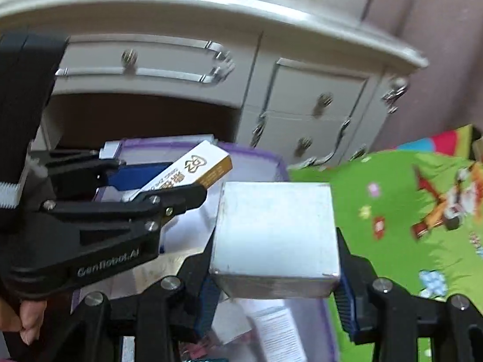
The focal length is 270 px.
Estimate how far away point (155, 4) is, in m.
0.326
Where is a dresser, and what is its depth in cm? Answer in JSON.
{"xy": [187, 22], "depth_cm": 38.0}
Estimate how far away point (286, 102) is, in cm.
50.4
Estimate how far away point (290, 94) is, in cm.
49.2
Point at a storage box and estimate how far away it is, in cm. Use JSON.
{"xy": [274, 170], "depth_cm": 40.8}
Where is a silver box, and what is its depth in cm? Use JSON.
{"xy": [276, 236], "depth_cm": 9.4}
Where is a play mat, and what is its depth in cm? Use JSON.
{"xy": [471, 240], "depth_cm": 37.7}
